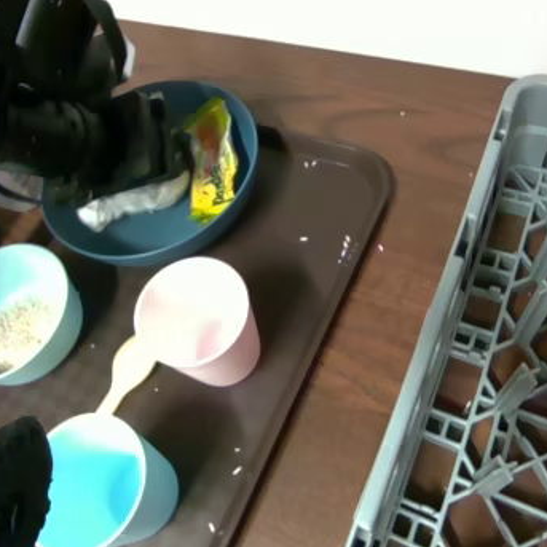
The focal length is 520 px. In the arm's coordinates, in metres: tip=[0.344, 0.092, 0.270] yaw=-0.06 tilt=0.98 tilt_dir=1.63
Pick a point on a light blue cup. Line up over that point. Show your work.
Light blue cup: pixel (19, 270)
Spot straight below the gripper: (358, 534)
Offset right in the image: about -0.283 m
Offset up in the image: about 0.210 m
Image right, in the arm's axes = (cos(yaw), sin(yaw)) = (cos(-0.06), sin(-0.06)) = (0.998, -0.060)
Image up, in the arm's axes = (-sin(yaw), cos(yaw)) = (0.060, 0.998)
Move = offset right * image right + offset up * image up = -0.283 * (0.998, -0.060) + 0.210 * (0.060, 0.998) = (-0.270, 0.227) m
New position = tip + move = (0.344, 0.092) + (-0.270, 0.227) = (0.074, 0.319) m
Length of the move = sqrt((-0.270)^2 + 0.227^2) = 0.353 m
Lined up before the move (within 0.02 m)? 0.353 >= 0.02, so no
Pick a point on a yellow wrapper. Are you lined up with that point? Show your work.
Yellow wrapper: pixel (208, 126)
Spot straight below the gripper: (358, 534)
Offset right in the image: about -0.122 m
Offset up in the image: about 0.341 m
Image right, in the arm's axes = (cos(yaw), sin(yaw)) = (cos(-0.06), sin(-0.06)) = (0.998, -0.060)
Image up, in the arm's axes = (-sin(yaw), cos(yaw)) = (0.060, 0.998)
Move = offset right * image right + offset up * image up = -0.122 * (0.998, -0.060) + 0.341 * (0.060, 0.998) = (-0.101, 0.348) m
New position = tip + move = (0.344, 0.092) + (-0.101, 0.348) = (0.243, 0.440) m
Length of the move = sqrt((-0.101)^2 + 0.348^2) = 0.362 m
Lined up (within 0.02 m)? 0.362 >= 0.02, so no
